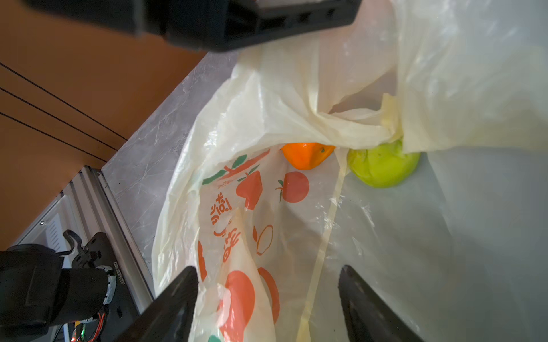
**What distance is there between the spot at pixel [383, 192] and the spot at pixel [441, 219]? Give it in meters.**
0.058 m

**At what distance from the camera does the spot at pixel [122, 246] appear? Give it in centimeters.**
33.5 cm

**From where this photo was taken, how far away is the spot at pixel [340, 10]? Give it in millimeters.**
90 mm

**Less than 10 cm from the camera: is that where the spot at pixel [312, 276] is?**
no

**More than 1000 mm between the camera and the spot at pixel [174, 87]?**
no

